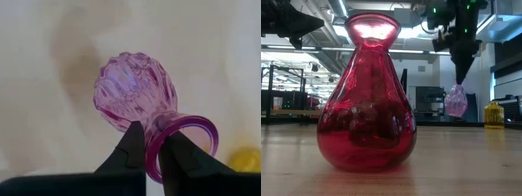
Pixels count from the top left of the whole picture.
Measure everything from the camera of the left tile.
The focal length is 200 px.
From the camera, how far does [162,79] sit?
0.129 metres

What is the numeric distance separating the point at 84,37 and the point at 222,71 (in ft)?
0.543

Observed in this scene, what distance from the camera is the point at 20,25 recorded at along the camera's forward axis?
0.651ft

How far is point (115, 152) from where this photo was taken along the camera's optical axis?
72mm

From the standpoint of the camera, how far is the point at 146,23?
0.720ft

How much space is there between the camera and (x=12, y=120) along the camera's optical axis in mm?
217

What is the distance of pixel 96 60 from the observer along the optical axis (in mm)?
219

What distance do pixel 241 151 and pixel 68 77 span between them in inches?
9.75

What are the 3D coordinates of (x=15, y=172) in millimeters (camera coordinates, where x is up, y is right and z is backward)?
(-85, -131, -230)

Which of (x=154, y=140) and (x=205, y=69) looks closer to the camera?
(x=154, y=140)

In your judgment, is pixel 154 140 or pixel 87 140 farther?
pixel 87 140

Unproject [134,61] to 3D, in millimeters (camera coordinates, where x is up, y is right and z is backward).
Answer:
(24, 2, -138)

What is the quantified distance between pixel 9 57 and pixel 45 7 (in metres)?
0.062

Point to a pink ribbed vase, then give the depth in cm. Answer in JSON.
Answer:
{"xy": [135, 92], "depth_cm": 12.7}

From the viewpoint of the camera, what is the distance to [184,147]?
0.076 meters

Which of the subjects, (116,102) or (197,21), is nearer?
(116,102)

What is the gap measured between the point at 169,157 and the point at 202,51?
0.632ft

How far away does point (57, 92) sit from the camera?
21.9 cm
